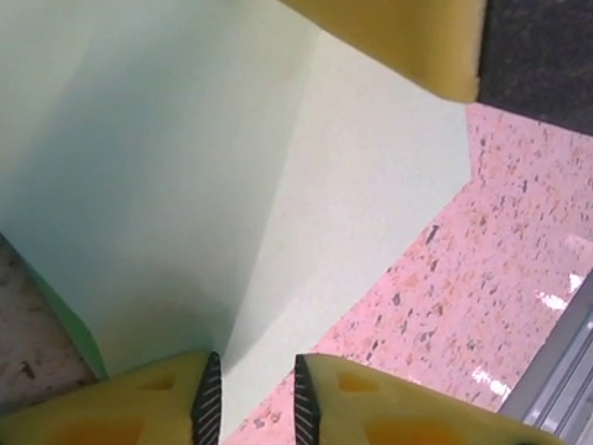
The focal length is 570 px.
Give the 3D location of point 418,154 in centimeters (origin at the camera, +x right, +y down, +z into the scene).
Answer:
(2.6, -1.5, 12.5)

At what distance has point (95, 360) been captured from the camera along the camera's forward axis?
0.08m

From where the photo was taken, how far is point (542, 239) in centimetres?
19.4

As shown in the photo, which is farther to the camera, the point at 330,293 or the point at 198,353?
the point at 330,293

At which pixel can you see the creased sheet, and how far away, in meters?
(176, 158), 0.080 meters

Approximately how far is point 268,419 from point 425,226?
0.184 ft

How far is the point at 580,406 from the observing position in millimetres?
288

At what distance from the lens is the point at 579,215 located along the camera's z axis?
0.705ft

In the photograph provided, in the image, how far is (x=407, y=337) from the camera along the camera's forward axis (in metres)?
0.15

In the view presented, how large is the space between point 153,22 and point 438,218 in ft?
0.30

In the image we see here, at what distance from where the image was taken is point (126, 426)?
7.1cm

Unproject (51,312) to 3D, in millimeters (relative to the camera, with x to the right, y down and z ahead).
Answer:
(-32, 12, 73)

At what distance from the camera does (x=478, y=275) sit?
0.543ft

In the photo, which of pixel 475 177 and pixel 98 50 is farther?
pixel 475 177

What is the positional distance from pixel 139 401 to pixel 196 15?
5.1 centimetres

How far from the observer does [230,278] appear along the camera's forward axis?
95 mm

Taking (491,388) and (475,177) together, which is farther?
(491,388)

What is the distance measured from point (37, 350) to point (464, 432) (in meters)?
0.05
